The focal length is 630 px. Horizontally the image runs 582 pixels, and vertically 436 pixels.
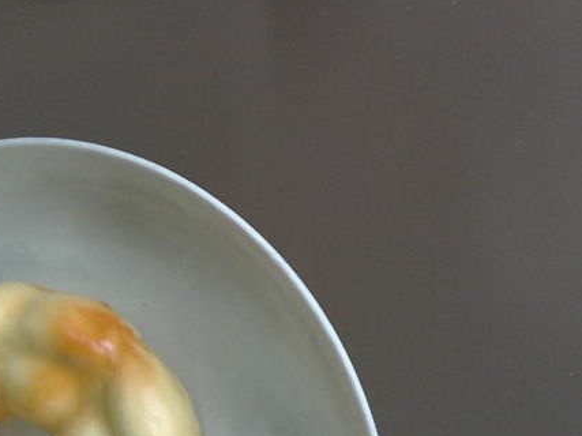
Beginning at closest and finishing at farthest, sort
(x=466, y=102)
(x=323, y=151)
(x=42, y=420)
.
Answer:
(x=42, y=420)
(x=466, y=102)
(x=323, y=151)

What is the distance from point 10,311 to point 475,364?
24.9 centimetres

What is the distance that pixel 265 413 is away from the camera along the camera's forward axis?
0.634ft

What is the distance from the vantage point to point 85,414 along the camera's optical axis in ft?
0.615

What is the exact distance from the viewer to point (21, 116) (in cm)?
45.0

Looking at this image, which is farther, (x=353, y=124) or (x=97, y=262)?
(x=353, y=124)

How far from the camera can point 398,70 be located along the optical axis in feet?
1.196

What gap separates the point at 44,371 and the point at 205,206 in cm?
6.5

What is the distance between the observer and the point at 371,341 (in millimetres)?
370

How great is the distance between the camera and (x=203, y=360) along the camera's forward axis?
199mm

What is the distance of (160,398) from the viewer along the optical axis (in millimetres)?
187

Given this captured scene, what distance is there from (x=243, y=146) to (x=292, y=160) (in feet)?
0.111

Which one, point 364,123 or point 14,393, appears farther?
point 364,123

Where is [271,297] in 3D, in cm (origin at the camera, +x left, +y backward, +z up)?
(0.6, -18.9, -2.4)

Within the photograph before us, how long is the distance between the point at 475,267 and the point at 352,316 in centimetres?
7.7

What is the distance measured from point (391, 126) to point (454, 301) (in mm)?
108

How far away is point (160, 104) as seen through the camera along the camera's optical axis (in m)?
0.415

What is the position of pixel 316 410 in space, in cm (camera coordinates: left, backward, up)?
(-0.8, -18.4, -5.6)

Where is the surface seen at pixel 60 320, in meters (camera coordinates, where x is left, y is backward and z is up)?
(0.066, -0.188, -0.030)

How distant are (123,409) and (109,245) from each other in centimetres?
4.9

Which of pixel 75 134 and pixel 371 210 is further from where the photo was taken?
pixel 75 134

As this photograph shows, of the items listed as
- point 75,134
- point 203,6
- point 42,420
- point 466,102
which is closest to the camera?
point 42,420

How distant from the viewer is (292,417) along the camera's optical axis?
18.9 cm
